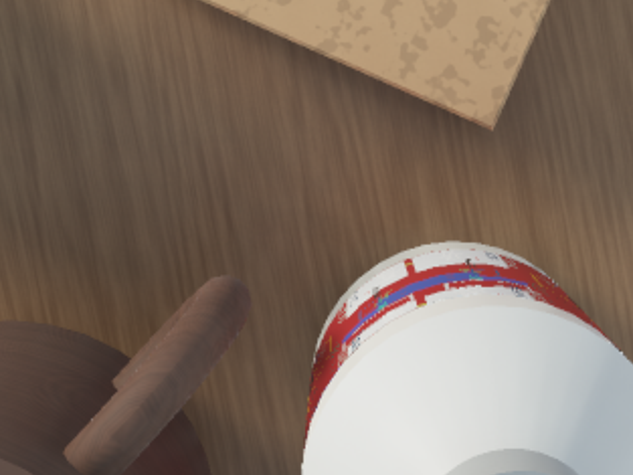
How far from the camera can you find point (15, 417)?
0.28 meters

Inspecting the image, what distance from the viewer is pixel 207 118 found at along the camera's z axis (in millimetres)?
355

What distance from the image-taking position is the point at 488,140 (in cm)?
35.4

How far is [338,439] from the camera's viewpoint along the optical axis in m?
0.26

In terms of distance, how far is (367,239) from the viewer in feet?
1.17

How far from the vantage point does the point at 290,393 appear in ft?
1.19

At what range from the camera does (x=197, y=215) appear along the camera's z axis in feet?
1.17
